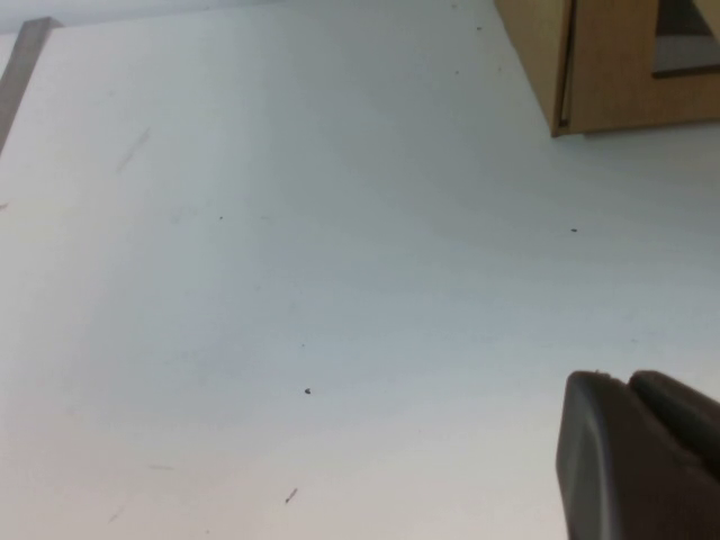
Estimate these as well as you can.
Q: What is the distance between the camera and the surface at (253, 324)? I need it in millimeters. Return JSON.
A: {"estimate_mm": 332}
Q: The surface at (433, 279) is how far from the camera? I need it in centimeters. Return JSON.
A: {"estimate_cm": 34.2}
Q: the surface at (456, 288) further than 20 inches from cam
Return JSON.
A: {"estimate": false}
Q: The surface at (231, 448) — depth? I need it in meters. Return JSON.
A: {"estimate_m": 0.281}
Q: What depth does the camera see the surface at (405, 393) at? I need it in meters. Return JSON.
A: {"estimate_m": 0.292}
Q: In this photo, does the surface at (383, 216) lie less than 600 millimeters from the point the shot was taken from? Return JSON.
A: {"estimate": true}
